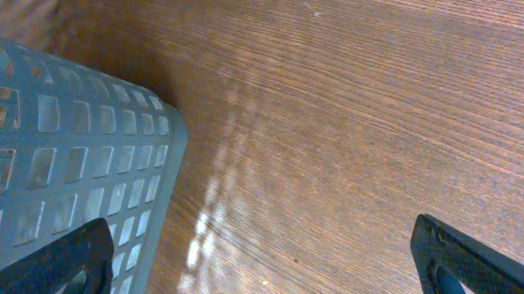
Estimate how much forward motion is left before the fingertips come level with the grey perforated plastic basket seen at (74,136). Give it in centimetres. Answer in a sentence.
In the pointing direction, the distance still to close between the jaws and the grey perforated plastic basket is 10.3 cm.

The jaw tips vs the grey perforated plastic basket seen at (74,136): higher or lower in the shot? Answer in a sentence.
In the shot, the jaw tips appear lower than the grey perforated plastic basket seen at (74,136).

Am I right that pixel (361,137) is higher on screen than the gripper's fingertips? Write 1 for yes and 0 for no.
1.

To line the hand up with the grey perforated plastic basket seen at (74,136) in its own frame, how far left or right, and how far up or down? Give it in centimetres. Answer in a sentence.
In the end effector's frame, pointing the fingers straight at the grey perforated plastic basket seen at (74,136) calls for a shift of 12.3 cm to the left and 2.1 cm down.

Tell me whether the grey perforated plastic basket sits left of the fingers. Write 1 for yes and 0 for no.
1

